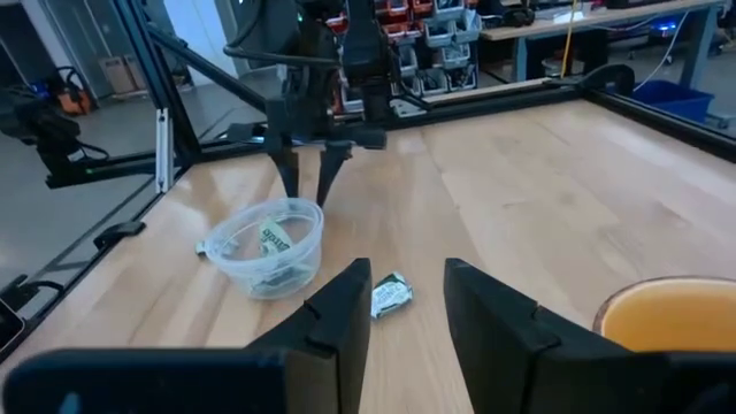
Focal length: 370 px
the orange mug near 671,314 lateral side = right
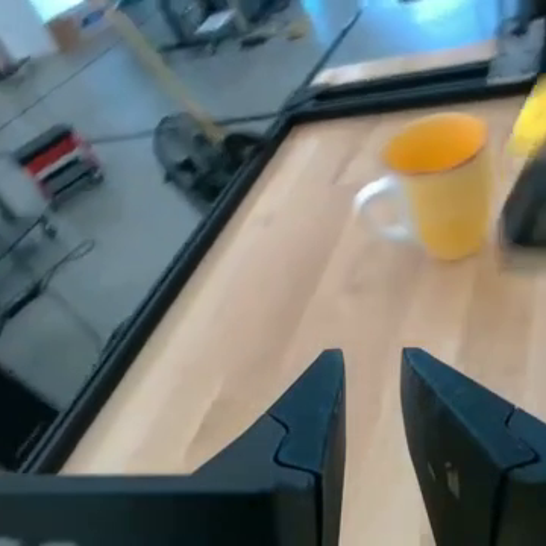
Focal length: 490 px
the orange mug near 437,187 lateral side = right
